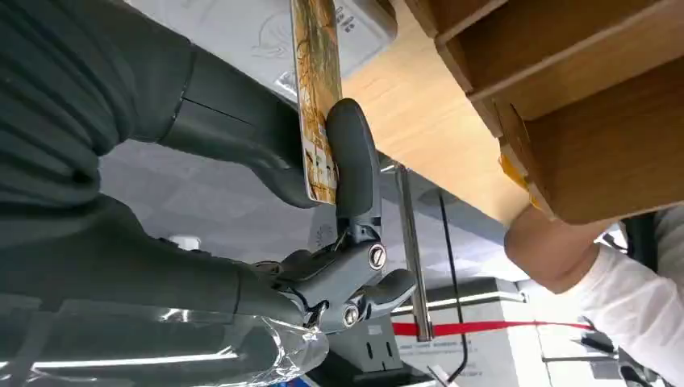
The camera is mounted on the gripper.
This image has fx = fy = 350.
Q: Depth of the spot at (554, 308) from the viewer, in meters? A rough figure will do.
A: around 5.40 meters
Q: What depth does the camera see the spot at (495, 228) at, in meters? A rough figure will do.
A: around 3.11 meters
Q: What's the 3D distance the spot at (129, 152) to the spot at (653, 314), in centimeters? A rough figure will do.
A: around 196 centimeters
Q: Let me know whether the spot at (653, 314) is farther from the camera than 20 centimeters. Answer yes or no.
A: yes
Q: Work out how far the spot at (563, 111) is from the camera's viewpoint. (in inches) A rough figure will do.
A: around 7 inches
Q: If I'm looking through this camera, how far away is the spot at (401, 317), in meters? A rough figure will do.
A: around 6.14 meters
